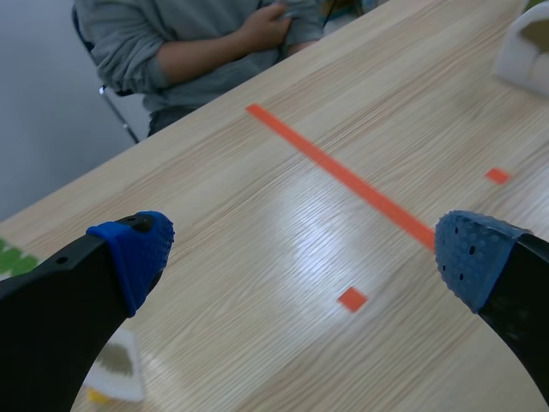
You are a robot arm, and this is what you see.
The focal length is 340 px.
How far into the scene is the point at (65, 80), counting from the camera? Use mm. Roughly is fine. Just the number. 788
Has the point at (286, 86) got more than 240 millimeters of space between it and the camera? Yes.
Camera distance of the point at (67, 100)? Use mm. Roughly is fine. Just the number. 811
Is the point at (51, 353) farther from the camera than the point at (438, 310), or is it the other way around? point at (438, 310)
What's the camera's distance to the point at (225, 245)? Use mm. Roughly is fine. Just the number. 367
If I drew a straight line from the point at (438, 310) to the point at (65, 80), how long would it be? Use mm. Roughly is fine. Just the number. 903
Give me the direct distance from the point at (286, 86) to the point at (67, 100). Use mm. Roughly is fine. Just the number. 610
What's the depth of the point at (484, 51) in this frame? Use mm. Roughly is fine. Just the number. 473
